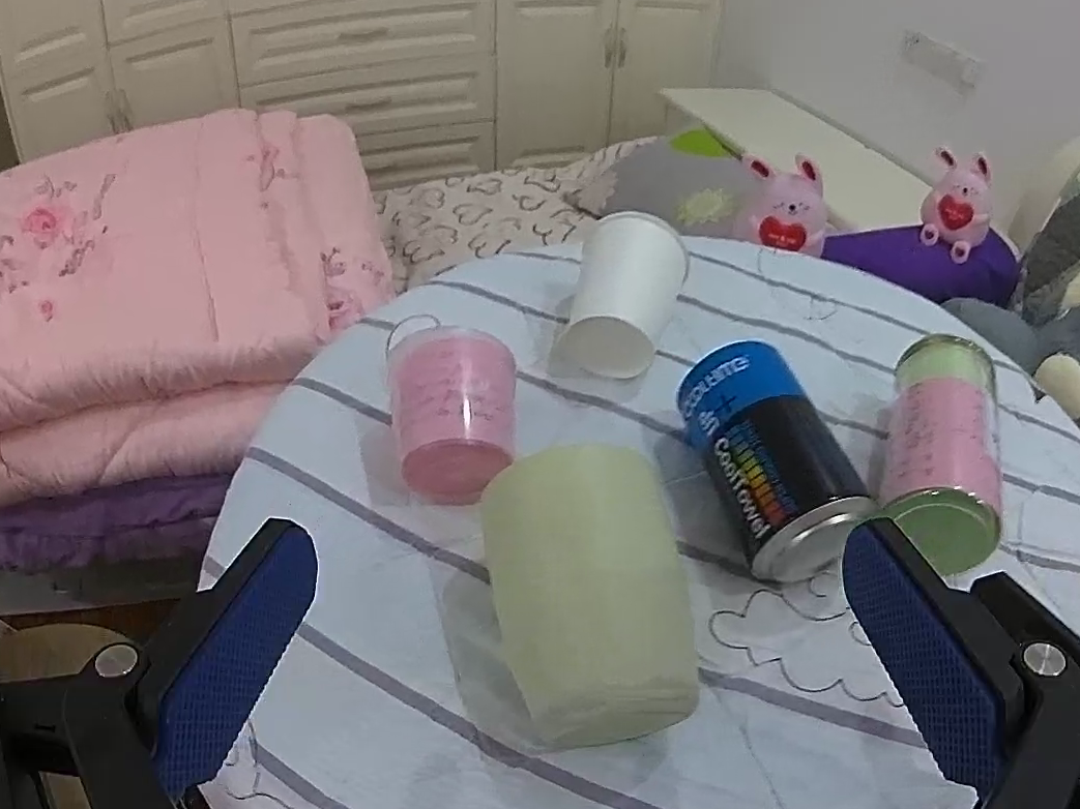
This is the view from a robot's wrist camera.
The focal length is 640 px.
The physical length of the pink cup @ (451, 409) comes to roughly 8.7 cm.
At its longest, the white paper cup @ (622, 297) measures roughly 10.5 cm.
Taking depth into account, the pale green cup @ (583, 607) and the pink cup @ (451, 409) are 11.7 cm apart.
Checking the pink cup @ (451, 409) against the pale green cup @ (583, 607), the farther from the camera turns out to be the pink cup.
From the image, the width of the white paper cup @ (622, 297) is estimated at 6.0 cm.
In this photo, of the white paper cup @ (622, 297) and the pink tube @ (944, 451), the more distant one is the white paper cup.
